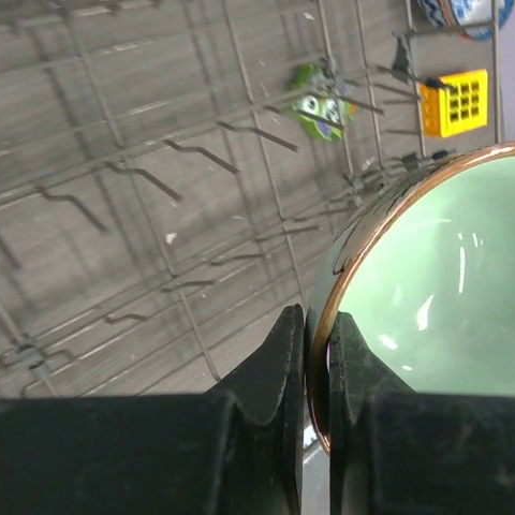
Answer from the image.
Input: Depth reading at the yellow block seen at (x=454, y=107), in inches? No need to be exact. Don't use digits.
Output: twenty-one inches
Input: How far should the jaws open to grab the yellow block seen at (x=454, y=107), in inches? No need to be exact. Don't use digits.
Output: three inches
